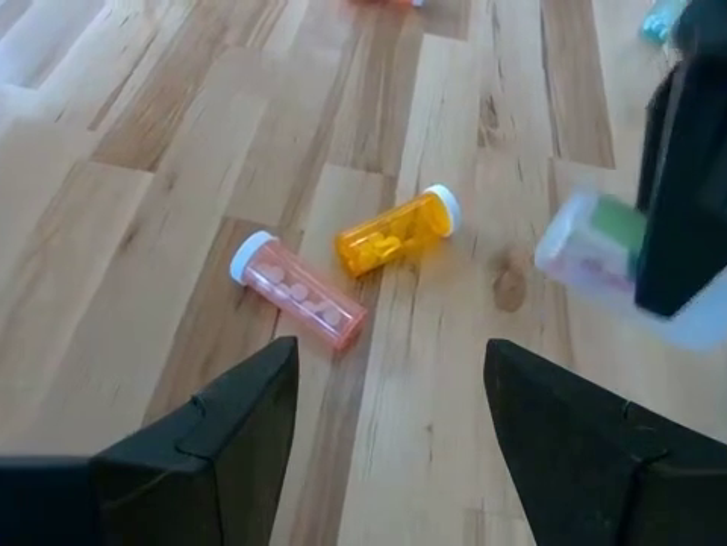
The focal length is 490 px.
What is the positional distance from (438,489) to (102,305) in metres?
0.173

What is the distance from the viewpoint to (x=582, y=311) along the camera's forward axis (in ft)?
0.832

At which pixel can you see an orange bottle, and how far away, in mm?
(396, 235), 252 mm

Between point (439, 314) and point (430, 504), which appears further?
point (439, 314)

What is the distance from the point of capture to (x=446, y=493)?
0.203 meters

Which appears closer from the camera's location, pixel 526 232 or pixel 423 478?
pixel 423 478

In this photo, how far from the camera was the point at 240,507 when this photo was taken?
2.57 inches

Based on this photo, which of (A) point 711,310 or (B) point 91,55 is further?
(B) point 91,55

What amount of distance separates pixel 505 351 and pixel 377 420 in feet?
0.422

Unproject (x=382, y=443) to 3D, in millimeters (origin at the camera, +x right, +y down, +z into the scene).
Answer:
(8, 73, 210)

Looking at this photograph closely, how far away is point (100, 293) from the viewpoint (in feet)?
0.755

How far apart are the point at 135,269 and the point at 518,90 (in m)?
0.270

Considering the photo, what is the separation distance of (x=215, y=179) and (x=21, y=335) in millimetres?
121

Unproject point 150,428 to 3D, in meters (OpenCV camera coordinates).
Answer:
(-0.028, 0.021, 0.064)

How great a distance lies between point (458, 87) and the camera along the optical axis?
334 mm

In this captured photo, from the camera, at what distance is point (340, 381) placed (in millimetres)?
222

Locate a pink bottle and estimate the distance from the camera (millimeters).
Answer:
(300, 296), 227 millimeters

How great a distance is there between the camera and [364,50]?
0.342 m

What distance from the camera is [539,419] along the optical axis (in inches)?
3.24
